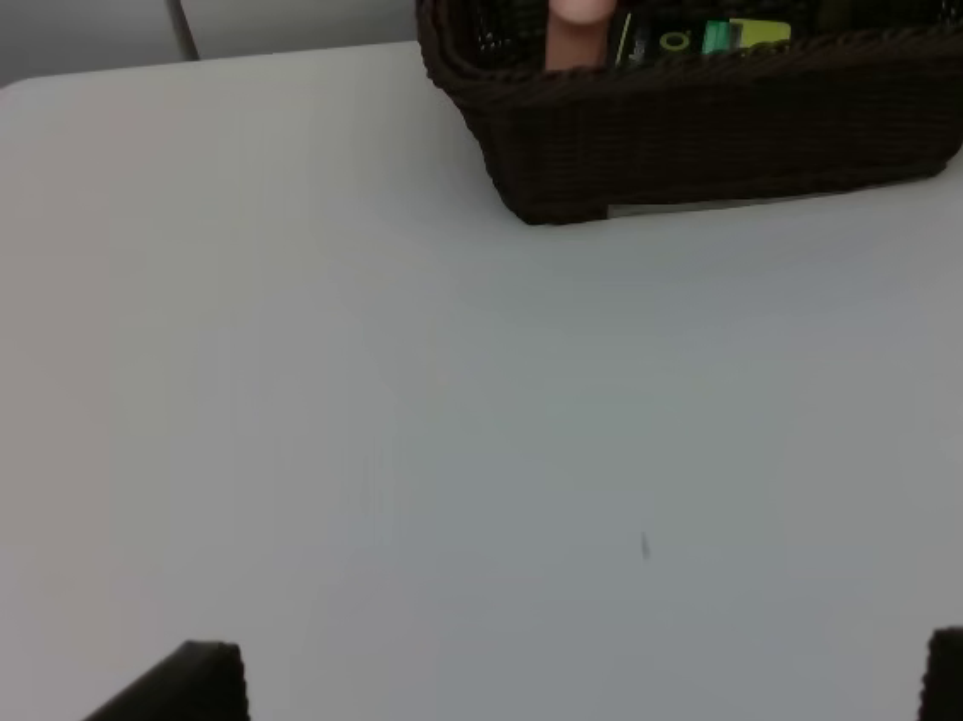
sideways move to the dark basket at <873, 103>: right by 14.9 cm
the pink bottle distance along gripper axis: 42.4 cm
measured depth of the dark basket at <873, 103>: 48.8 cm
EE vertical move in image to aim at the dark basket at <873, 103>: up
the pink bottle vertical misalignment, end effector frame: up by 5.1 cm
